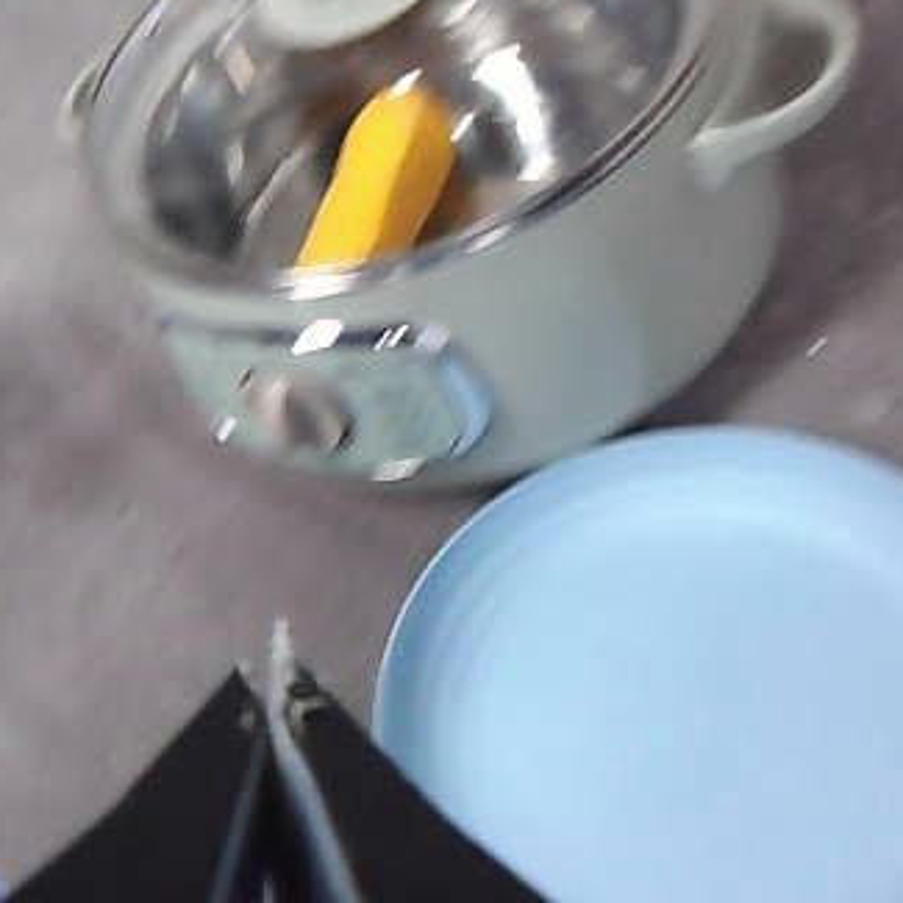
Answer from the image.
<question>2 inches wide hole, the knob @ (301, 415) pass or not
[a] Yes
[b] No</question>
<answer>[a]</answer>
<question>I'd like the distance from the camera to the plate @ (723, 679).
[a] 62.9 inches
[b] 8.0 inches
[c] 15.9 inches
[d] 31.6 inches</question>
<answer>[c]</answer>
